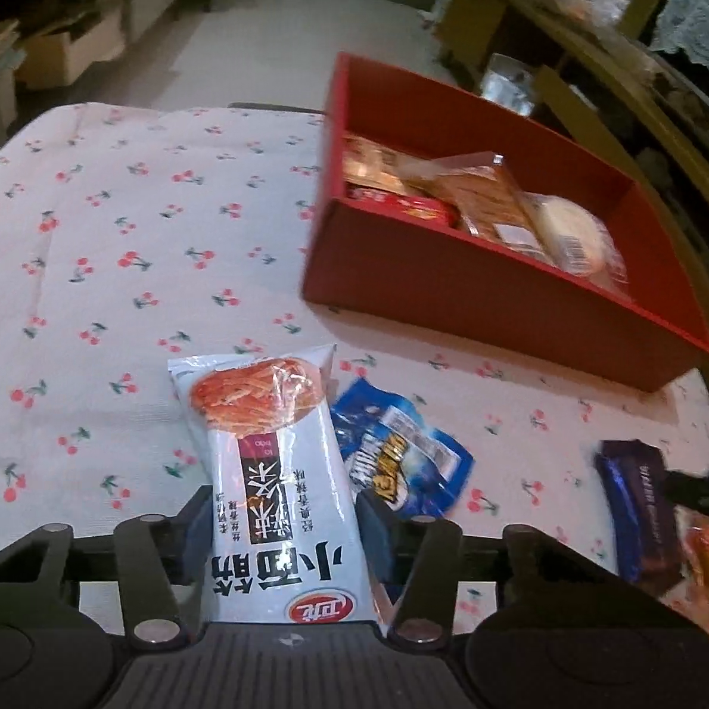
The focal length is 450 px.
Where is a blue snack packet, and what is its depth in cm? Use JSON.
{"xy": [412, 463], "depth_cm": 18.0}
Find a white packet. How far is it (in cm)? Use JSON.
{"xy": [286, 557], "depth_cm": 12.9}
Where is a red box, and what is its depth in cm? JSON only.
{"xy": [382, 262], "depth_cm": 19.2}
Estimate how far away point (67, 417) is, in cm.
17.6
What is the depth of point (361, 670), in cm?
5.3
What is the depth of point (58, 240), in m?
0.21
